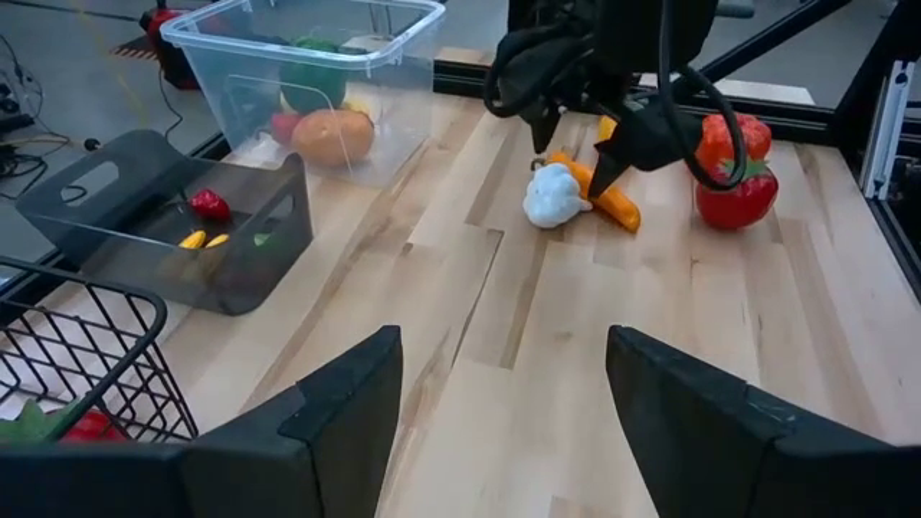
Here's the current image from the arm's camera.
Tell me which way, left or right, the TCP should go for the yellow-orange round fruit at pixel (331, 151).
left

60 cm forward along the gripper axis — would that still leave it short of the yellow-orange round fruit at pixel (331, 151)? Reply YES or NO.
NO

